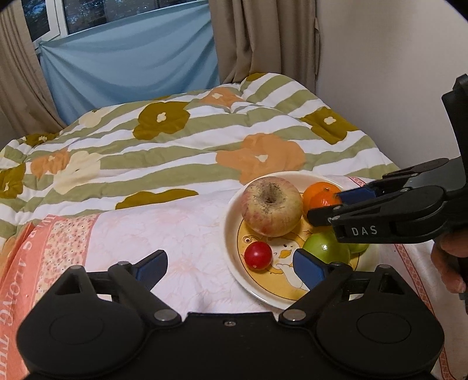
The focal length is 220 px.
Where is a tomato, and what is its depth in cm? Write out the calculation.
Pixel: (258, 254)
Edge pixels: (244, 260), (271, 251)
Size in pixels = √((271 − 244)² + (260 − 251)²) = 28 px
Actual size ≈ 3.1 cm
Distance = focal length × actual size ÷ size in pixels = 220 × 3.1 ÷ 28 = 24.4 cm
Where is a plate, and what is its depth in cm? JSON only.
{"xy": [234, 205], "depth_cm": 27.5}
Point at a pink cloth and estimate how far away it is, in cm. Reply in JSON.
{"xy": [161, 228], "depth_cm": 29.8}
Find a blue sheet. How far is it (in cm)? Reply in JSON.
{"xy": [132, 58], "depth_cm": 104.3}
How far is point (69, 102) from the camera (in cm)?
108.7
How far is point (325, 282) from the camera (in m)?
0.08
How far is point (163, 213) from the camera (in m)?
0.32
